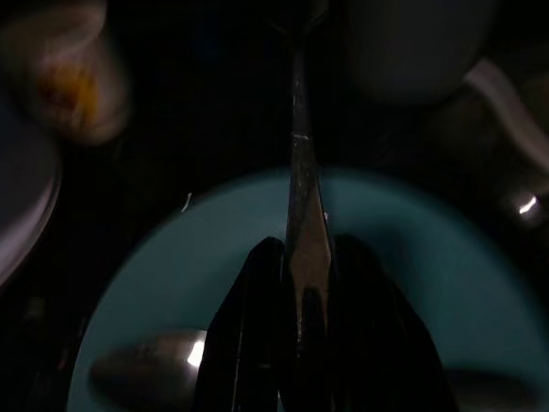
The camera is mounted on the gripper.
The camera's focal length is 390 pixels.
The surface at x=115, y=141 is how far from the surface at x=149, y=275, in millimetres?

159 mm.

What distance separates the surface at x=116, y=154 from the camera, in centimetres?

32 cm.

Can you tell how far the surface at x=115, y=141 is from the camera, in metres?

0.33 m.

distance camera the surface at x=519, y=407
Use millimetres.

157 mm.

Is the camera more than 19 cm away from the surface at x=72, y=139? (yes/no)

Yes.

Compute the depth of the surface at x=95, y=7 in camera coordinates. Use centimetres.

31 cm.

